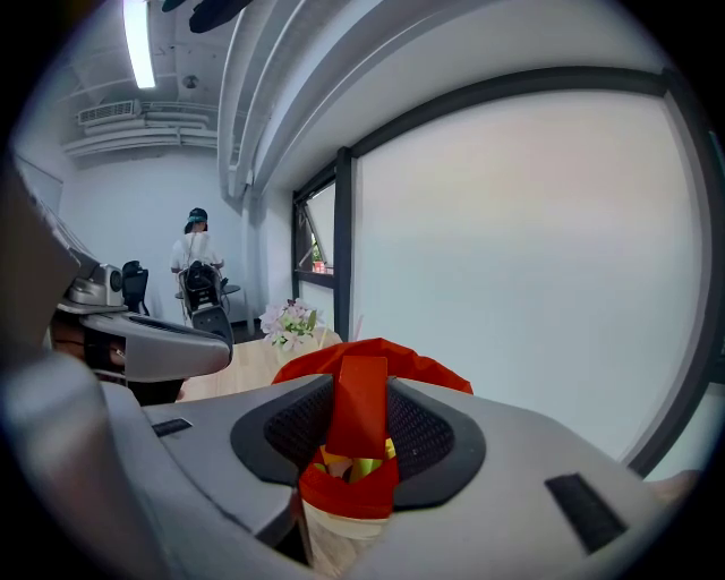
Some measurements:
<question>depth from camera for the surface at <274, 192>
Measure in cm.</question>
<answer>Its depth is about 146.5 cm.</answer>
<question>How far off is the surface at <341, 171> from whoever took this picture (cm)?</question>
<answer>Somewhere near 93.9 cm.</answer>
<question>How far is the surface at <274, 192> away from the surface at <284, 317> (cm)?</question>
<answer>~165.9 cm</answer>
<question>Which one is closer up, the red block seen at <360, 414> or the surface at <284, 317>?</question>
<answer>It looks like the red block seen at <360, 414> is nearer.</answer>
<question>So how far away from us is the surface at <356, 163> in this picture (cm)?</question>
<answer>It's about 95.5 cm away.</answer>
<question>What's the spatial distance between the red block seen at <360, 414> and the surface at <332, 276> (cm)?</question>
<answer>Around 109.4 cm, point to point.</answer>
<question>Is the surface at <332, 276> or is the surface at <462, 297> the farther one from the camera?</question>
<answer>The surface at <332, 276> lies farther out.</answer>
